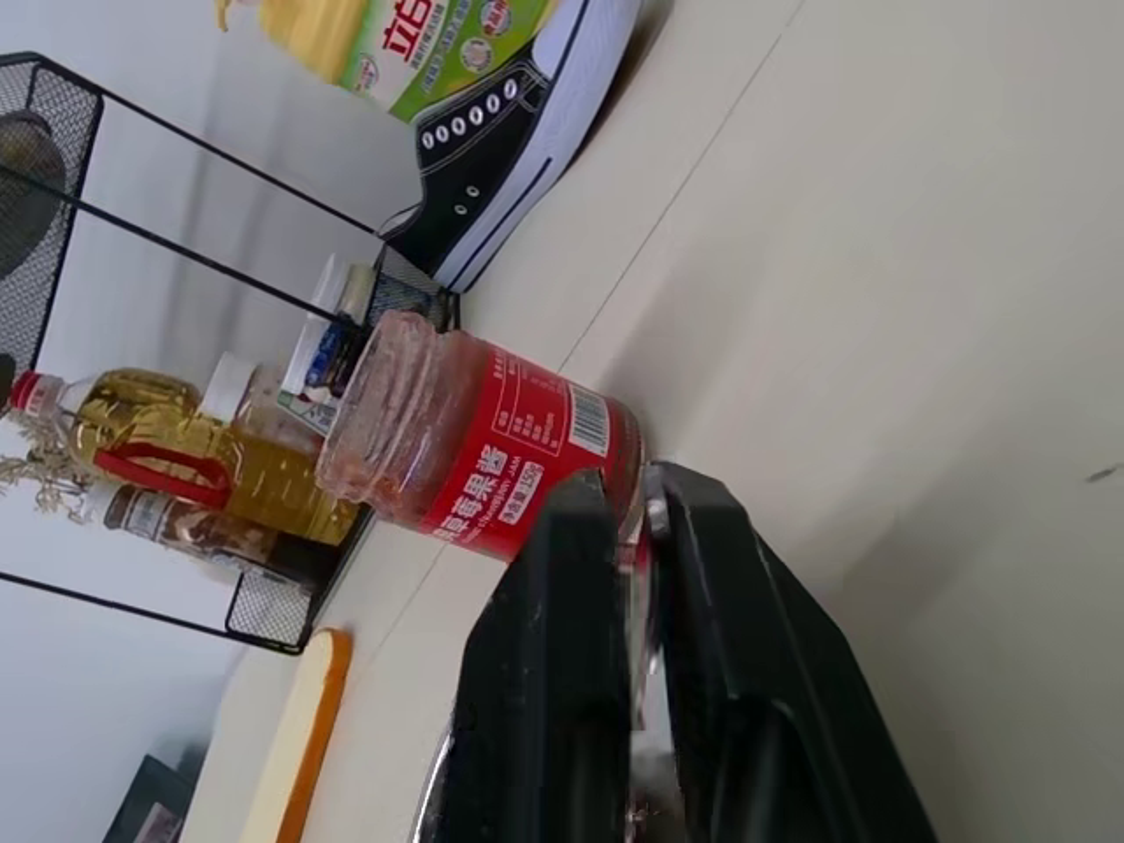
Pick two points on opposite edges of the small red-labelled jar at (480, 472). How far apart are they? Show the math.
Actual size ≈ 5.3 cm
Edge pixels: (454, 541), (523, 361)
Size in pixels = sqrt((523 - 454)^2 + (541 - 361)^2) = 193 px
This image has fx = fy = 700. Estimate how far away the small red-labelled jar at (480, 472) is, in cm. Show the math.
Distance = focal length * actual size / size in pixels = 700 * 5.3 / 193 = 19.2 cm
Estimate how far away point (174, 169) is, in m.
0.573
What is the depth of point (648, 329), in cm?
23.6
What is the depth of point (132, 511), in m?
0.515
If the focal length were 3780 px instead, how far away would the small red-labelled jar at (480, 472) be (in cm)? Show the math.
Distance = focal length * actual size / size in pixels = 3780 * 5.3 / 193 = 103.8 cm
